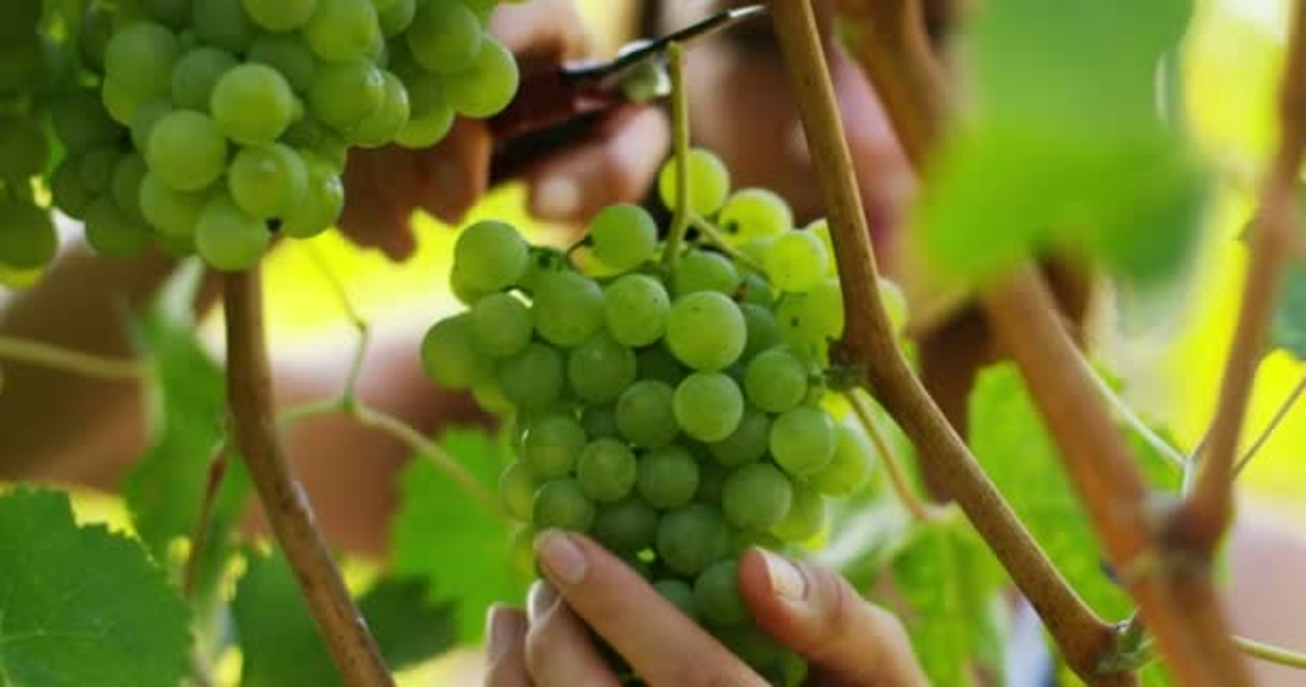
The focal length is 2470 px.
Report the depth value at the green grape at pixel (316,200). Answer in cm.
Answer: Estimated at 45.2 centimeters.
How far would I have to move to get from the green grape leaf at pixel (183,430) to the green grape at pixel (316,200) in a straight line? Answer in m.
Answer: Just about 0.249 meters.
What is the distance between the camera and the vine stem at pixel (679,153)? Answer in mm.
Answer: Approximately 500 millimeters.
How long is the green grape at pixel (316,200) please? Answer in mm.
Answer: Around 14 millimeters long.
